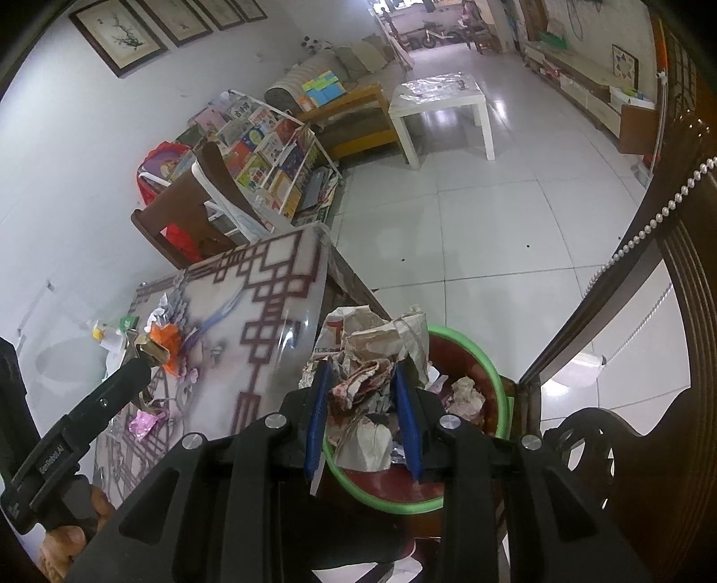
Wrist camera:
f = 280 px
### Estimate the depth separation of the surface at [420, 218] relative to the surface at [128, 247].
By about 0.57 meters.

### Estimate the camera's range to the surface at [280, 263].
About 0.43 meters from the camera.

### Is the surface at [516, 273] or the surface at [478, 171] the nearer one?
Pretty sure it's the surface at [516, 273].

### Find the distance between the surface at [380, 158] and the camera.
I'd estimate 1.81 meters.

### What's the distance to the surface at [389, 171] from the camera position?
Close to 1.69 meters.

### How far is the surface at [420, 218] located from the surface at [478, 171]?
I'd say 0.50 meters.

